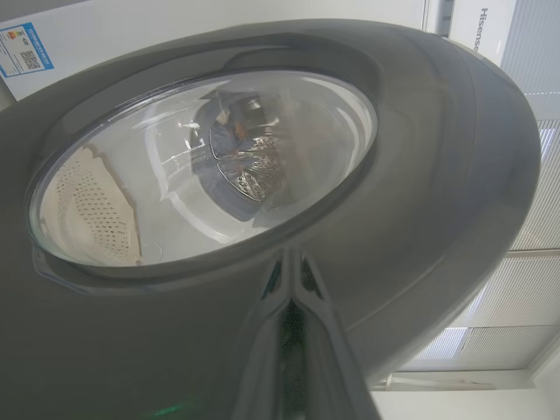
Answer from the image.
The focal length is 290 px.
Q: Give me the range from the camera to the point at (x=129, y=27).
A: about 394 millimeters
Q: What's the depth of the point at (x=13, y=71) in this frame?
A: about 464 millimeters
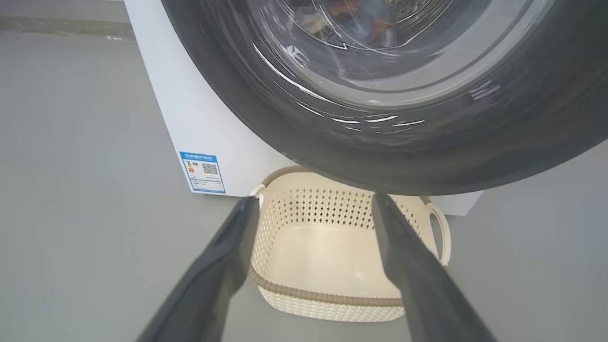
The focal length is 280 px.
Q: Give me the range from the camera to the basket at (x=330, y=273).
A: about 506 millimeters
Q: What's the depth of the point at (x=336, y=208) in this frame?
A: about 541 millimeters
